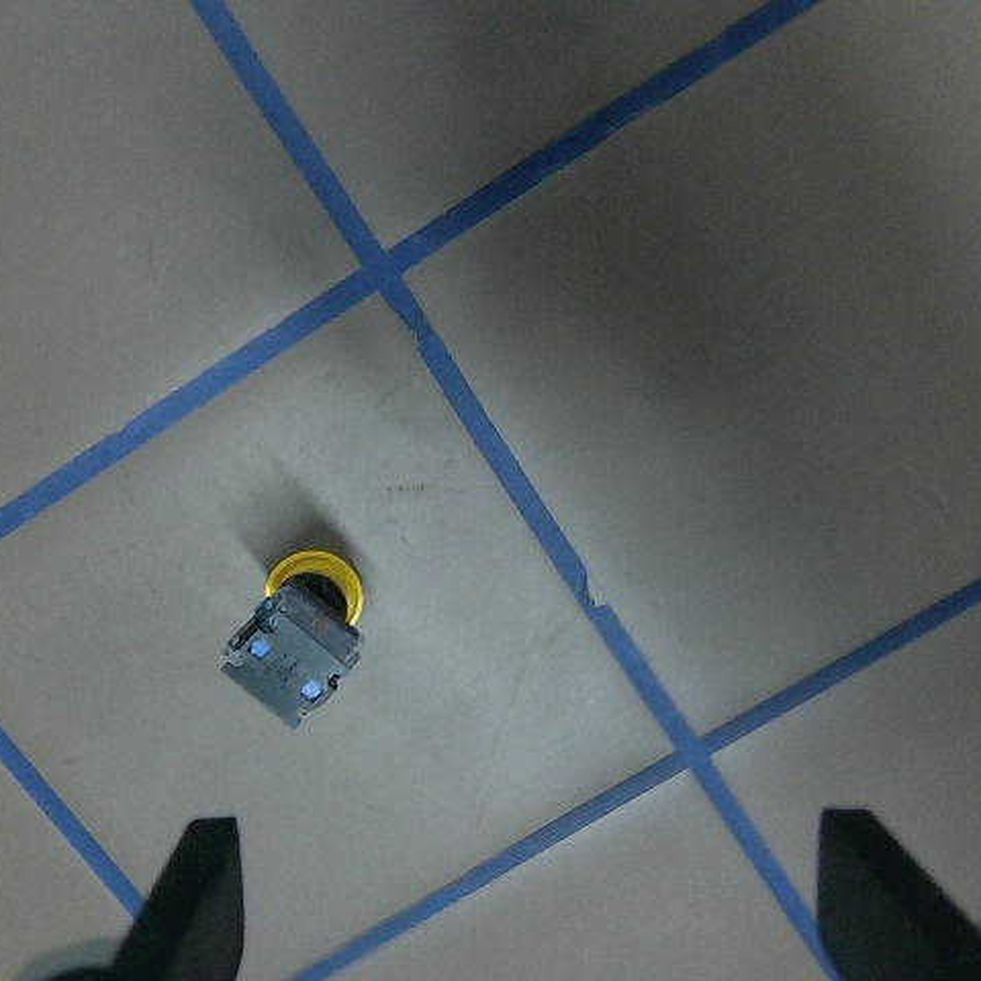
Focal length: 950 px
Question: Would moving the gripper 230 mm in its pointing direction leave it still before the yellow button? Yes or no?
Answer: no

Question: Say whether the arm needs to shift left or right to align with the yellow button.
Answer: left

